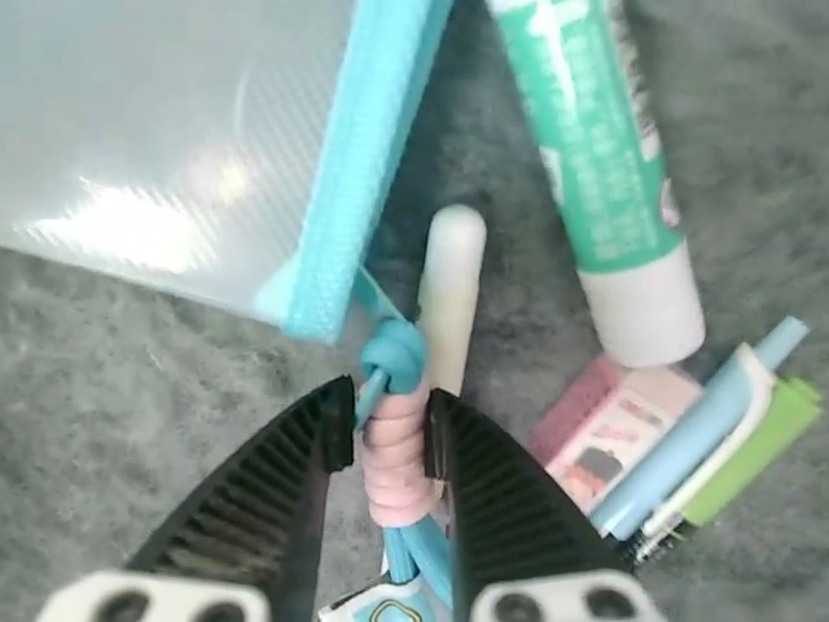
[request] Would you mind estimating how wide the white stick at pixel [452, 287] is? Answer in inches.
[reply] 0.5 in
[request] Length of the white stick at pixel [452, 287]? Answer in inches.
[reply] 1.5 in
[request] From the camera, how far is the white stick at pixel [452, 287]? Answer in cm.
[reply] 11.6 cm
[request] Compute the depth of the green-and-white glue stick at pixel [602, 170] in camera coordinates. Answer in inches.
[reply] 4.0 in
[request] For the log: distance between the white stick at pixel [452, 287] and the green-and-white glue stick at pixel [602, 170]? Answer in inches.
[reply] 1.4 in
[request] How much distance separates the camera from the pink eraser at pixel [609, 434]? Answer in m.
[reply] 0.123 m
